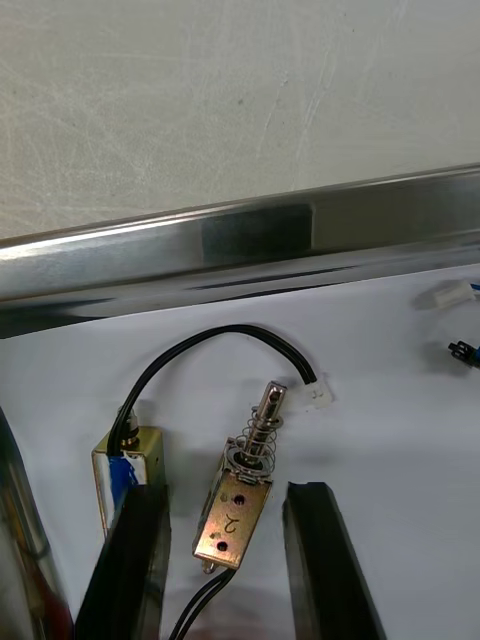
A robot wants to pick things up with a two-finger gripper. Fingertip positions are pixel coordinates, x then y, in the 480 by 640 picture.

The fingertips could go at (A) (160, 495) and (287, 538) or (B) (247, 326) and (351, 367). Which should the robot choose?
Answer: A

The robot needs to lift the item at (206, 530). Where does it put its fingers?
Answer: [[188, 462], [284, 500]]

